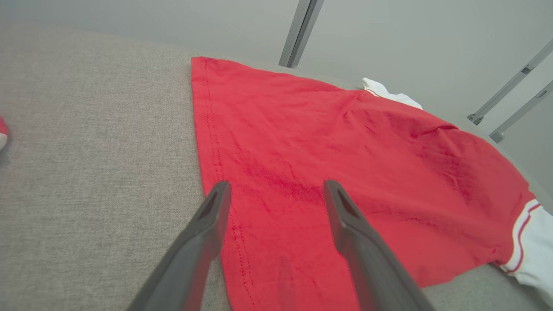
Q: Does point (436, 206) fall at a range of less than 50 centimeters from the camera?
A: Yep
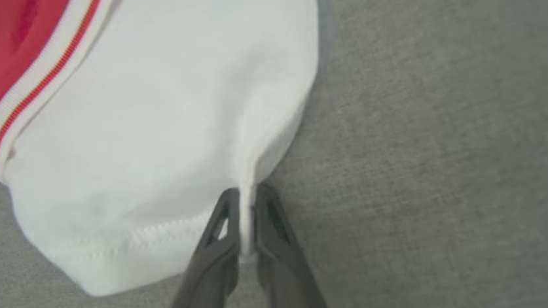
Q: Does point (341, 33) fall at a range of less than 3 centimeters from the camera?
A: Nope
